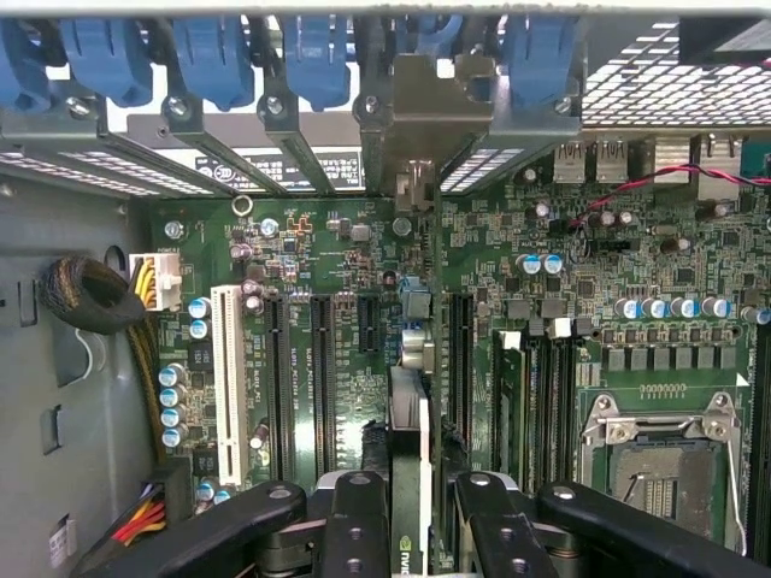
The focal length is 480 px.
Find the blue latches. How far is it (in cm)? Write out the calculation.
Pixel: (317, 54)
Endpoints: (285, 64), (345, 60)
Span in pixels = √((345 - 285)² + (64 - 60)²) = 60 px
True span ≈ 1.1 cm
Depth = focal length × true span / span in pixels = 480 × 1.1 / 60 = 8.8 cm
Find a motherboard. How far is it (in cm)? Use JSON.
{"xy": [336, 253], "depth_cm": 21.0}
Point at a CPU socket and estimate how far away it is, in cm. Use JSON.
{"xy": [660, 465], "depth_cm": 22.0}
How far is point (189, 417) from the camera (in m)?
0.212
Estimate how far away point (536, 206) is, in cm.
20.5
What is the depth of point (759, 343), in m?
0.218
